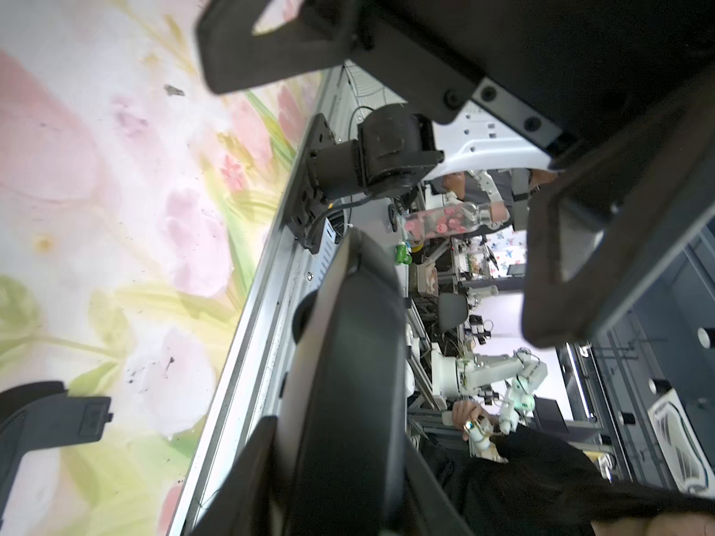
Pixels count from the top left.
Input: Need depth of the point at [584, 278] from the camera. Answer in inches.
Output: Around 2.6 inches
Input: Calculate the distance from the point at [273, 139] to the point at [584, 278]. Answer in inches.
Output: Around 12.7 inches
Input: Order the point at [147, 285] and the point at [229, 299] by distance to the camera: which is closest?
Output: The point at [147, 285]
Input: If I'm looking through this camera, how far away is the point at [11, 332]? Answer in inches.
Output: Around 4.5 inches
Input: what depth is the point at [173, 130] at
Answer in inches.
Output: Around 7.9 inches
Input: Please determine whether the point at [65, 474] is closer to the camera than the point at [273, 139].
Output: Yes
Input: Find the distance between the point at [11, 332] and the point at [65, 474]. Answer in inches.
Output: Around 2.6 inches
